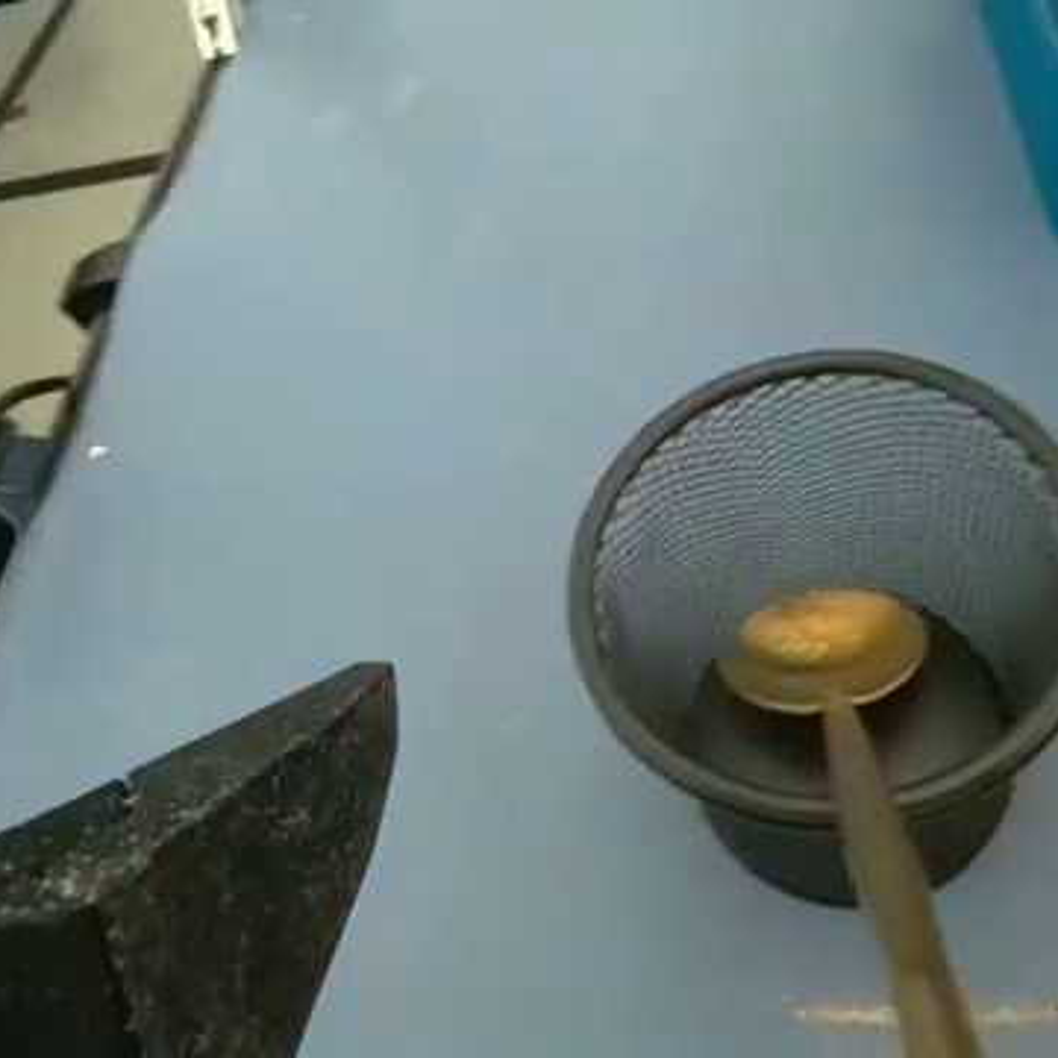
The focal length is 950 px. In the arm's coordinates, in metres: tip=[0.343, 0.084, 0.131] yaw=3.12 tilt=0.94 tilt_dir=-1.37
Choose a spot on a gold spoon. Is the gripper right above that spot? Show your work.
Gold spoon: at (827, 653)
Where the gripper would land: (790, 792)
Gap right in the image: about 0.002 m
Gap up in the image: about 0.051 m
Image right, in the arm's axes = (cos(yaw), sin(yaw)) = (cos(3.12), sin(3.12)) = (-1.000, 0.022)
Image up, in the arm's axes = (-sin(yaw), cos(yaw)) = (-0.022, -1.000)
Move = gap right * image right + gap up * image up = 0.002 * (-1.000, 0.022) + 0.051 * (-0.022, -1.000) = (-0.003, -0.051) m
Goal = tip + move = (0.343, 0.084) + (-0.003, -0.051) = (0.340, 0.033) m
Distance to move = sqrt((-0.003)^2 + (-0.051)^2) = 0.051 m
Lined up (within 0.02 m)? 0.051 >= 0.02, so no
